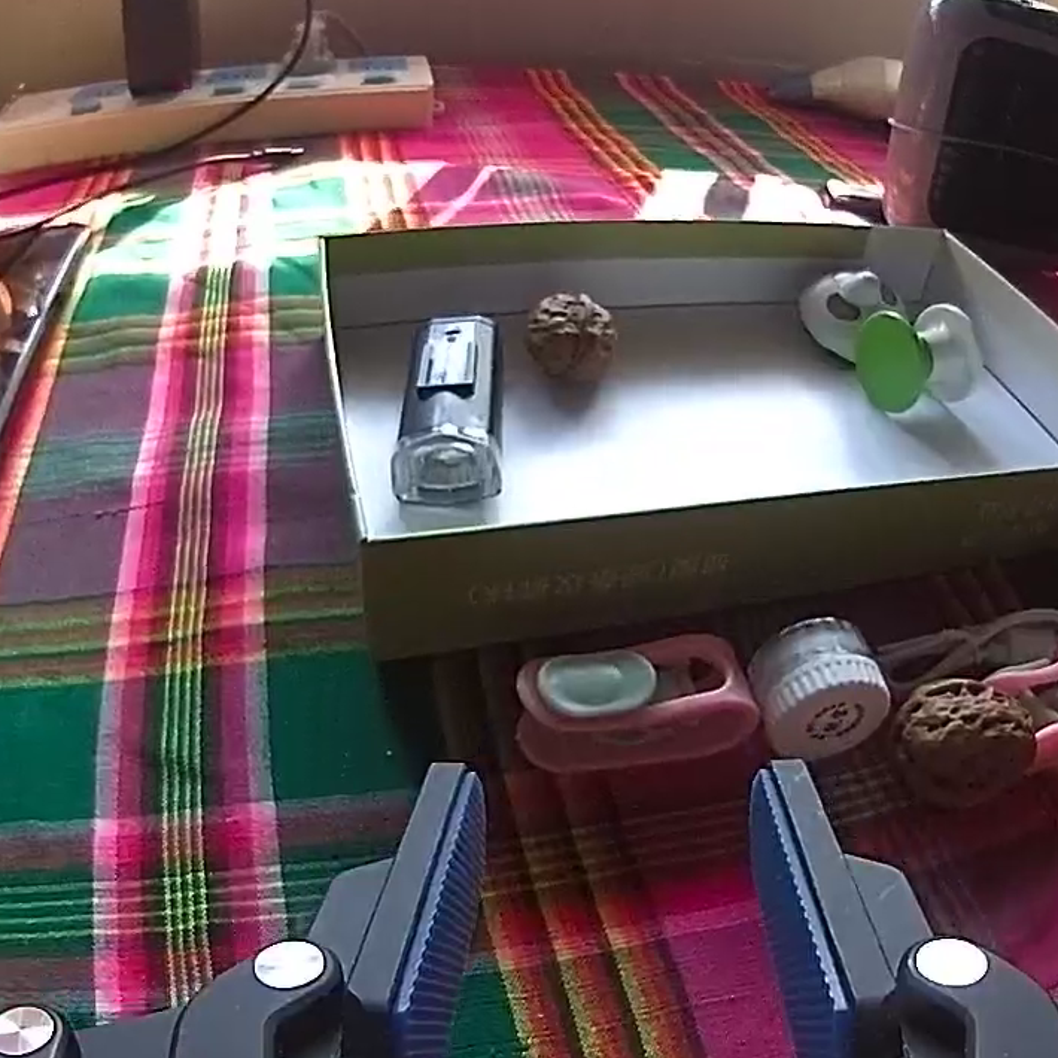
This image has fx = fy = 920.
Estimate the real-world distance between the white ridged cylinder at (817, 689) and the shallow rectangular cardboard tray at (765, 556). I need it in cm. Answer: ~4.0 centimetres.
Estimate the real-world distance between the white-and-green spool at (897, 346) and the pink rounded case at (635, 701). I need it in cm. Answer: ~16.7 centimetres.
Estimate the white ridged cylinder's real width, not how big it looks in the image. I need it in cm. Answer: ~2.6 centimetres.
